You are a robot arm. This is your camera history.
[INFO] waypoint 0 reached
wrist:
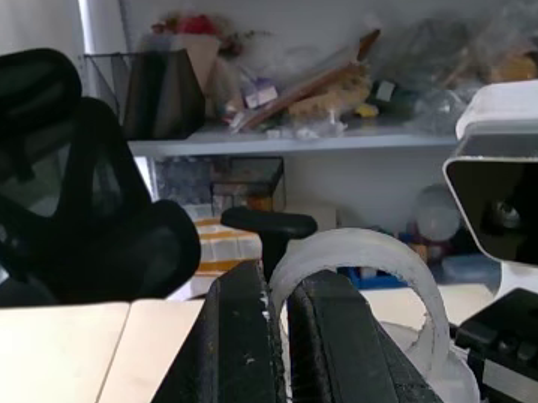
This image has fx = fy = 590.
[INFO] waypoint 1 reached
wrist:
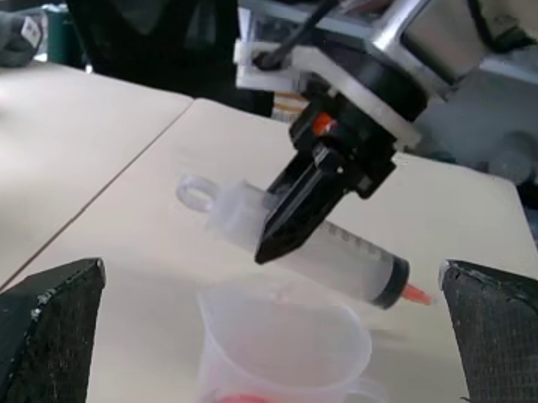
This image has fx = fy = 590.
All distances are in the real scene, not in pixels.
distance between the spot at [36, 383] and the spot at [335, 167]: 10.5 inches
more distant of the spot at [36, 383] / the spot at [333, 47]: The spot at [333, 47]
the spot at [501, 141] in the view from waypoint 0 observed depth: 5.7 inches
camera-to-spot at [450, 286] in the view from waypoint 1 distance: 4.0 inches
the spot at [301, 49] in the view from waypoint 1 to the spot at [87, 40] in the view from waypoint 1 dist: 35.7 inches
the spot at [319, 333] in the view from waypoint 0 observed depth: 3.0 inches
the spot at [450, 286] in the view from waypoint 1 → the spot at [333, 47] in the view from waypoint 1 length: 9.9 inches
